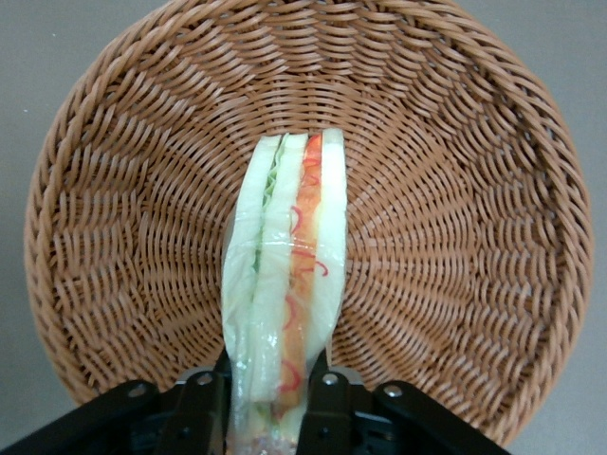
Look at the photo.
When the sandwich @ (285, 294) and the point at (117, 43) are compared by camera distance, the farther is the point at (117, 43).
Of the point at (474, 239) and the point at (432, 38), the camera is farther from the point at (474, 239).
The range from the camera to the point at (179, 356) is 237 mm.
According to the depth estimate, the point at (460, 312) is 234 mm from the camera.
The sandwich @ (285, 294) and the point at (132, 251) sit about 138 mm from each other.
